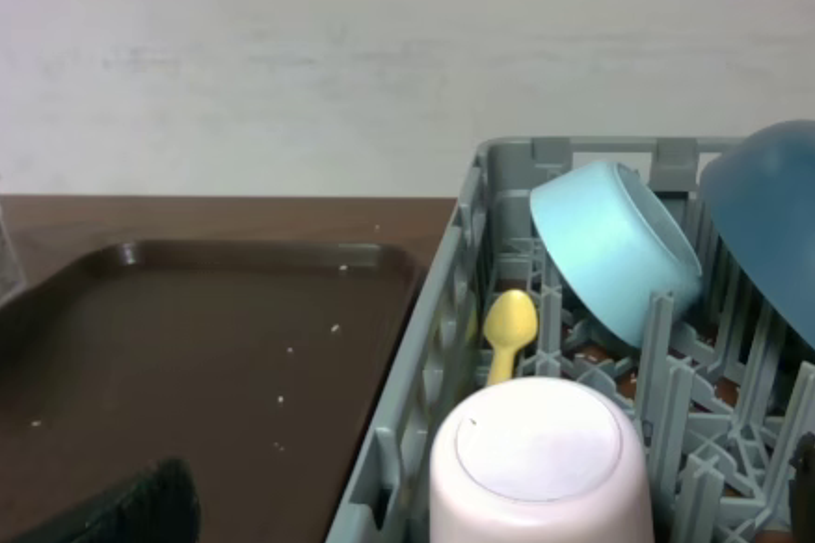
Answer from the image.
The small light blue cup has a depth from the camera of 313 mm.
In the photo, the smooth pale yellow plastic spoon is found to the right of the gripper.
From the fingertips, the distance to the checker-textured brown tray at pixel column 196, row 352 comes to 368 mm.
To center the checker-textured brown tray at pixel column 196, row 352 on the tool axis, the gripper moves 195 mm left and 140 mm down.
